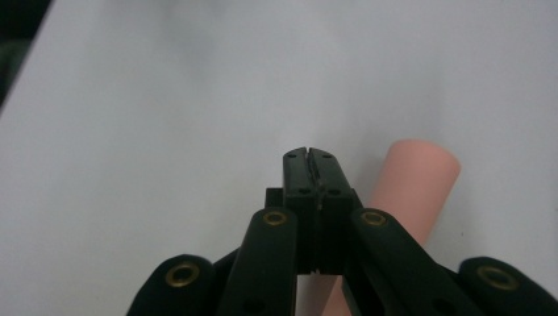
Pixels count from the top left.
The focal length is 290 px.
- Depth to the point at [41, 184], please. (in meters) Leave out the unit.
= 0.129
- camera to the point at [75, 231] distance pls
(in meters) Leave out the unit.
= 0.125
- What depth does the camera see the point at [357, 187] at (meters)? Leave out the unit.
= 0.138
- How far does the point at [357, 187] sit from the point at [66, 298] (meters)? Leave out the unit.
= 0.135
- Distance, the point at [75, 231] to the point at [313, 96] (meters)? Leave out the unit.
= 0.128
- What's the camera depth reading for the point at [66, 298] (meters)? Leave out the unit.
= 0.118
